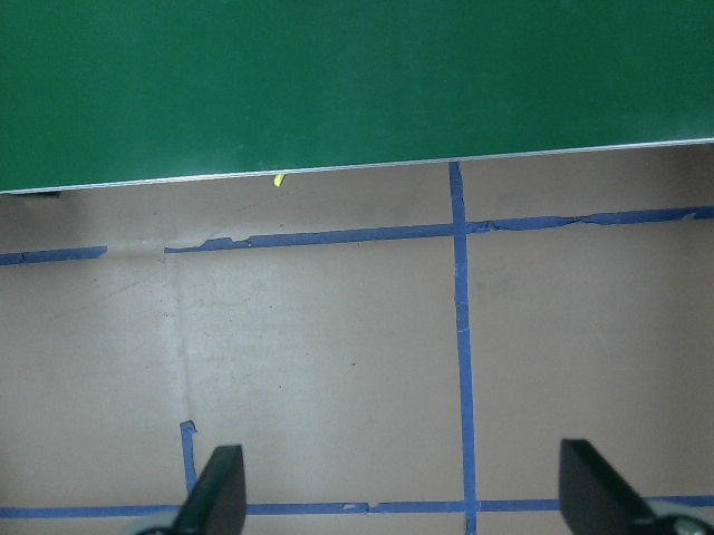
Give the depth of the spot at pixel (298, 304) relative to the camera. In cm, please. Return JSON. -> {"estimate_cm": 44.2}
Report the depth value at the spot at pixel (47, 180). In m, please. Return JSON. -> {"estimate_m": 0.368}
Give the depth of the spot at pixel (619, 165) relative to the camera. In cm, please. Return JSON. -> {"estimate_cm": 40.8}
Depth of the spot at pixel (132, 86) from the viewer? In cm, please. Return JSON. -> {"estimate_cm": 35.8}
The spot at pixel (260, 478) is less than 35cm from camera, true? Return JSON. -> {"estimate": false}
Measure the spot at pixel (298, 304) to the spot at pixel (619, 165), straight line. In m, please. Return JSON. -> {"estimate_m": 0.284}
